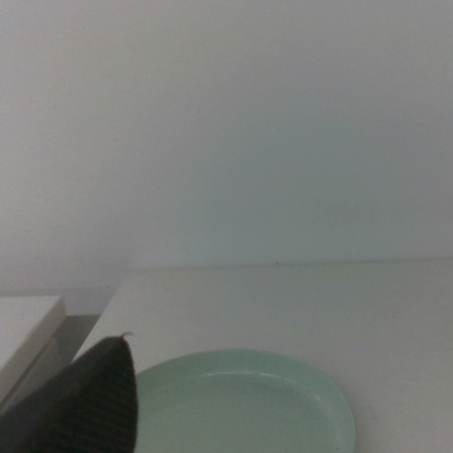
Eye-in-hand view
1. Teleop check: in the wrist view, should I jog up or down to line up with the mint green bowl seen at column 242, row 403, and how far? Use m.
Jog 0.207 m down.
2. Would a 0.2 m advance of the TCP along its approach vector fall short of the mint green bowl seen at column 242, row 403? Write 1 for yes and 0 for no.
1
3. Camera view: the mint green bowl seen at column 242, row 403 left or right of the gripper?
left
